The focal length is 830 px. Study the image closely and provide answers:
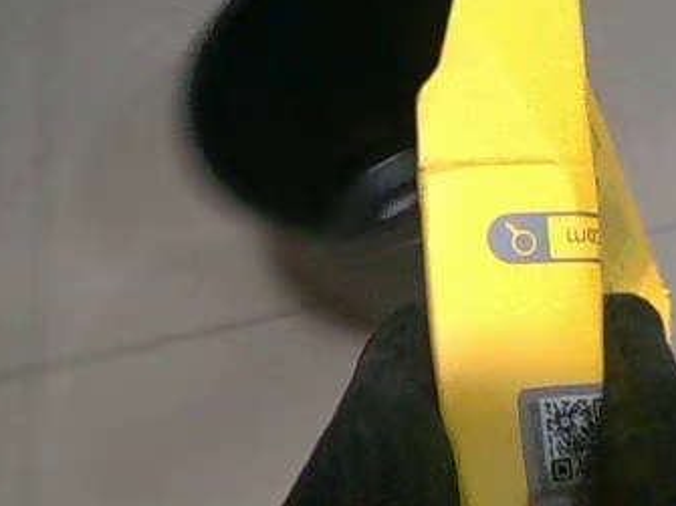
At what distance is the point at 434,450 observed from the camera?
0.070 meters

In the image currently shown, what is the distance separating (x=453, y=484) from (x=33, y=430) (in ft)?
2.933

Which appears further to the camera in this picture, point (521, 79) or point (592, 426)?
point (521, 79)

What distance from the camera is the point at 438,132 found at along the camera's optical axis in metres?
0.091

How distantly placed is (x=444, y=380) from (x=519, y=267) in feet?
0.048

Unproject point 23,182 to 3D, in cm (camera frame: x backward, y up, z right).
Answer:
(-101.5, 8.2, -36.5)

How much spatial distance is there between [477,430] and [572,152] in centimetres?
3.5

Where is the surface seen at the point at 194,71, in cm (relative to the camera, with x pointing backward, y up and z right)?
(-63.3, 13.4, -10.5)

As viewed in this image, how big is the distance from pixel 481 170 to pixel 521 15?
23 millimetres

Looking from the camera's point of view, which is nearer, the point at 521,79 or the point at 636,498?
the point at 636,498

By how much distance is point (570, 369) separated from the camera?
0.078 meters

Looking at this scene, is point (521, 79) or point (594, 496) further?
point (521, 79)

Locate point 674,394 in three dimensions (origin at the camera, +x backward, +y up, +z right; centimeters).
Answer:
(-7.2, -1.3, 3.1)

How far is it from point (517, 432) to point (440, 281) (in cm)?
1.8

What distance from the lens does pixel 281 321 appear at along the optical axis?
846 millimetres

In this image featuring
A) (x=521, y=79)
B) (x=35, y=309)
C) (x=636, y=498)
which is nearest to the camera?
(x=636, y=498)

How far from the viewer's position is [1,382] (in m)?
0.920

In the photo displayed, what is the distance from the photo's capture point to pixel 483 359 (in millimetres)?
79

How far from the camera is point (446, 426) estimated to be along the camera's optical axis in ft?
0.245

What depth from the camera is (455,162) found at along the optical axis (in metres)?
0.090

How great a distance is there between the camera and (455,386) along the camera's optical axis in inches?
3.05

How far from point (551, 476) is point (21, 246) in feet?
3.221

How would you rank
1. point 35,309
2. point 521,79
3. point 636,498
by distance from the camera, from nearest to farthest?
point 636,498
point 521,79
point 35,309
